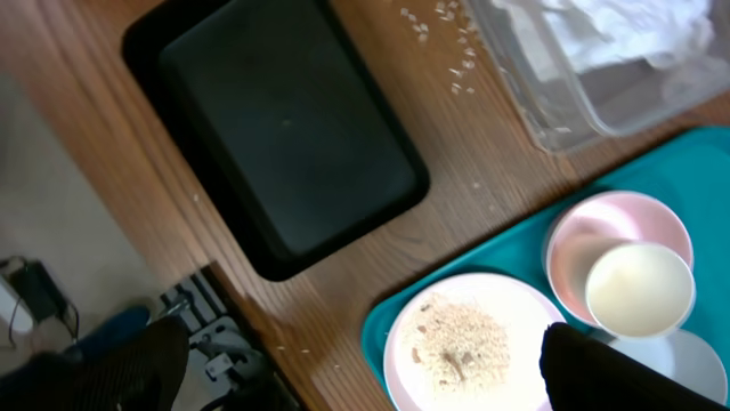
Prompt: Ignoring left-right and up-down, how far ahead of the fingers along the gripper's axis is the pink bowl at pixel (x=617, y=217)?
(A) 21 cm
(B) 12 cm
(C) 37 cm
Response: (A)

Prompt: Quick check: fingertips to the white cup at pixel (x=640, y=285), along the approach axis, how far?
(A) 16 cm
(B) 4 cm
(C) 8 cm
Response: (A)

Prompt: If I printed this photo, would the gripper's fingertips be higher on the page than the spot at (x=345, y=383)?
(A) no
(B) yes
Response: (B)

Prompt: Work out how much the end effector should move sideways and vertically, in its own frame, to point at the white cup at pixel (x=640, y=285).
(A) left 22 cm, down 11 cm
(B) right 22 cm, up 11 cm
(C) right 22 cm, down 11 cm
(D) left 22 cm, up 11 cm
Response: (C)

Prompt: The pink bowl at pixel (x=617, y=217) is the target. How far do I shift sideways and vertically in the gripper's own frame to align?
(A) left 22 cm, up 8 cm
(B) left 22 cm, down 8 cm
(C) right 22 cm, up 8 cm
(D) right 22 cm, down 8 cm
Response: (D)

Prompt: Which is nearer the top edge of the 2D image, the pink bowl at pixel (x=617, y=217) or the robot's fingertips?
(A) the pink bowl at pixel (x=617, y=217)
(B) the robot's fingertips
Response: (A)

